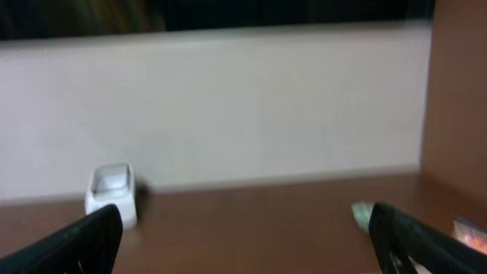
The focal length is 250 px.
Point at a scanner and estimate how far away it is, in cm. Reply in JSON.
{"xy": [112, 193], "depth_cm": 48.4}
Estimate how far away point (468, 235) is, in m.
0.317
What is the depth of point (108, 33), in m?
0.577
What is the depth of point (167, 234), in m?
0.458
